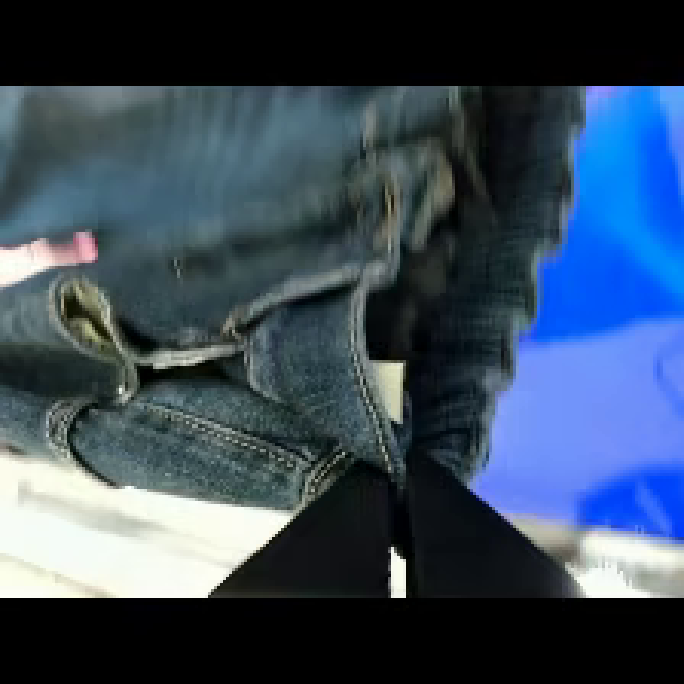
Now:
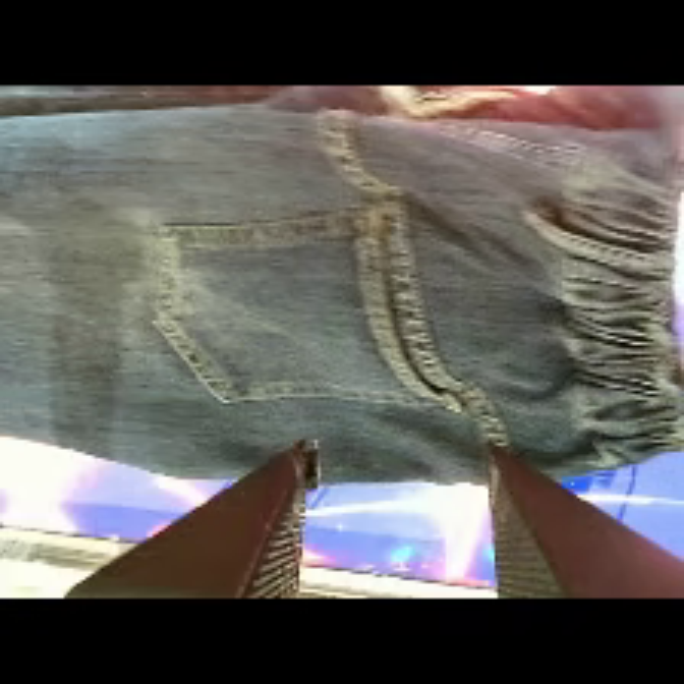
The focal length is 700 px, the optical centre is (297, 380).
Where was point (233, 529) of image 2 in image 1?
on the gripper
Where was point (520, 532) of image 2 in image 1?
on the gripper
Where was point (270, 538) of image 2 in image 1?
on the gripper
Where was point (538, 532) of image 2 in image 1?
on the gripper
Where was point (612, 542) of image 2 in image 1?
on the gripper
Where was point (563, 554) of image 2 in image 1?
on the gripper
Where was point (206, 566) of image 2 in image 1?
on the gripper
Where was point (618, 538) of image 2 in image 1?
on the gripper
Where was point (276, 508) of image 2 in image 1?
on the gripper
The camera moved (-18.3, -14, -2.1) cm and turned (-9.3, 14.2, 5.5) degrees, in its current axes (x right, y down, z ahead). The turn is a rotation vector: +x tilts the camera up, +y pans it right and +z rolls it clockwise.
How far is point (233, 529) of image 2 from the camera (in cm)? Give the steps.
Match in image 1: it moves with the camera, so can't triangulate
Estimated depth: about 11.8 cm
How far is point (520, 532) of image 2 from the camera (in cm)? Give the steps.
Match in image 1: it moves with the camera, so can't triangulate
Estimated depth: about 13.3 cm
